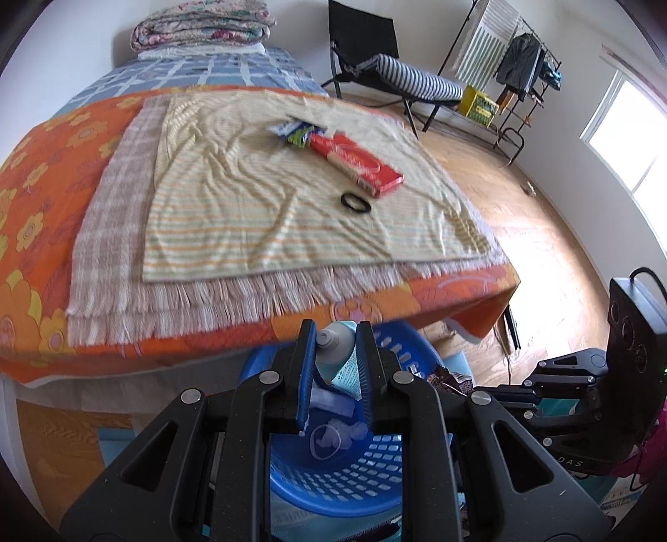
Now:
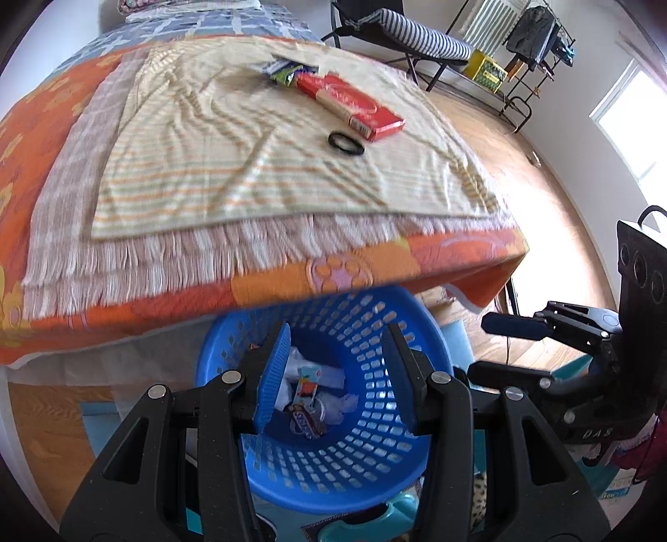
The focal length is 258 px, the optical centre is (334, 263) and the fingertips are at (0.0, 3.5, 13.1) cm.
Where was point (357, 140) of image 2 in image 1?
[365, 199]
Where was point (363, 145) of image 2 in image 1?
[370, 203]
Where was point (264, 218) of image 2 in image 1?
[294, 270]
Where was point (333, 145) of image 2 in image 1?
[345, 204]
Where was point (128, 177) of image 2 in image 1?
[173, 229]
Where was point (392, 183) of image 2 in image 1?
[394, 236]
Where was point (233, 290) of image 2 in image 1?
[274, 328]
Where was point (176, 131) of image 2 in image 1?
[211, 189]
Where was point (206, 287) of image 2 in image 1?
[251, 325]
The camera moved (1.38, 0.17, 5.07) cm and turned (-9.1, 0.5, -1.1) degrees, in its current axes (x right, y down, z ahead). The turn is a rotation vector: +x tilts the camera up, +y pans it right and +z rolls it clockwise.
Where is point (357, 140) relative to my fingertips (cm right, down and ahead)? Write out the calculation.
Same point in image 1: (365, 199)
Lens distortion: too large to triangulate
Depth ≈ 25.7 cm
Right of the camera ≈ 2.5 cm
Down from the camera ≈ -13.3 cm
From the fingertips = (right, down, depth) − fingertips = (2.5, -13.3, 25.7) − (0.0, 3.5, 13.1) = (2.5, -16.8, 12.6) cm
Between the fingers? no
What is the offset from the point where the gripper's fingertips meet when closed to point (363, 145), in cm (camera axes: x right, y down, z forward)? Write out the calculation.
Same point in image 1: (370, 203)
Lens distortion: too large to triangulate
Depth ≈ 26.6 cm
Right of the camera ≈ 3.2 cm
Down from the camera ≈ -13.2 cm
From the fingertips = (right, down, depth) − fingertips = (3.2, -13.2, 26.6) − (0.0, 3.5, 13.1) = (3.2, -16.7, 13.5) cm
Between the fingers? no
